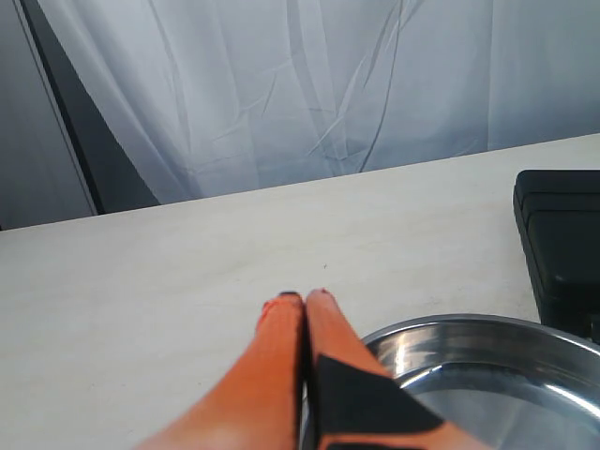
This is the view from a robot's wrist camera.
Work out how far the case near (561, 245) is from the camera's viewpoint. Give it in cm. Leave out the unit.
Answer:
38.8
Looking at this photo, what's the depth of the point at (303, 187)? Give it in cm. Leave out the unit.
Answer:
68.5
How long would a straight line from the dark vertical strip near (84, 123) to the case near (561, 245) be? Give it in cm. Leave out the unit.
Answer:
68.1
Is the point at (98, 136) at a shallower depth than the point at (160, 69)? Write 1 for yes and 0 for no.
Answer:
0
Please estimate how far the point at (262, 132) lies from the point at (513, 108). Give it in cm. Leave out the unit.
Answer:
40.2
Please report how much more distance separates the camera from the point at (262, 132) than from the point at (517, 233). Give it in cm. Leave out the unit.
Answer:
20.1
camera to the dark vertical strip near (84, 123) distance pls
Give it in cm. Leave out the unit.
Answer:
74.1
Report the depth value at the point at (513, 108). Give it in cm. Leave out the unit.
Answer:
74.5
